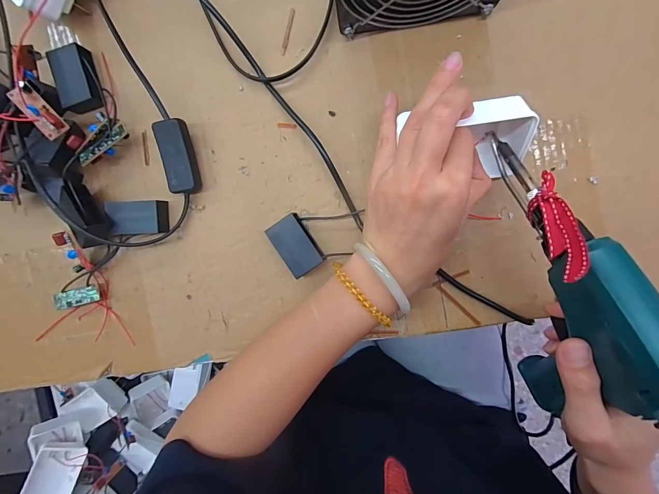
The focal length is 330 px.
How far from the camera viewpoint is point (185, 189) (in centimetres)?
27.6

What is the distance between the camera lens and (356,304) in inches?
9.30

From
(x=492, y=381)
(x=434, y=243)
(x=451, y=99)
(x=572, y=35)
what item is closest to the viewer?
(x=451, y=99)

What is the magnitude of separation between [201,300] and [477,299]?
24.3 cm

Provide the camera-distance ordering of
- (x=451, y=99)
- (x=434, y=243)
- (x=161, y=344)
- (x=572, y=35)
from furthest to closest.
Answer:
1. (x=161, y=344)
2. (x=572, y=35)
3. (x=434, y=243)
4. (x=451, y=99)

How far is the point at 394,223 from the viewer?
0.219 metres

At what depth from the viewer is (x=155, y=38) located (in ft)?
0.932

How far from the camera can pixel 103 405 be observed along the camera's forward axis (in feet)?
1.573

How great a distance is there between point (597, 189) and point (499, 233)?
0.080 metres

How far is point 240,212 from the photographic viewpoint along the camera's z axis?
0.291 meters

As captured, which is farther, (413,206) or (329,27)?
(329,27)

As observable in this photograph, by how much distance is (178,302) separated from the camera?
30.3cm

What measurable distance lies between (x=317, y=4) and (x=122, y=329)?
33.4cm

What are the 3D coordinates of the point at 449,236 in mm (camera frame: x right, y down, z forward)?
(79, -7, 217)

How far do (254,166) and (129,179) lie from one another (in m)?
0.116

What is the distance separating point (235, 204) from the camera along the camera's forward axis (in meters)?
0.290

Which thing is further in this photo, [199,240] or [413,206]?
[199,240]

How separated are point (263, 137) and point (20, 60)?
0.206 meters

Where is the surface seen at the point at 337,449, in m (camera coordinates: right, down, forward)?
(0.008, 0.192, 0.312)

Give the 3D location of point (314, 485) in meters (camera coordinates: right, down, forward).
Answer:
(-0.012, 0.195, 0.269)

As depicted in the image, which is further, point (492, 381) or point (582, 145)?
point (492, 381)

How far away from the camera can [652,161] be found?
254 millimetres

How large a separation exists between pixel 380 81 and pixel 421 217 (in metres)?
0.133
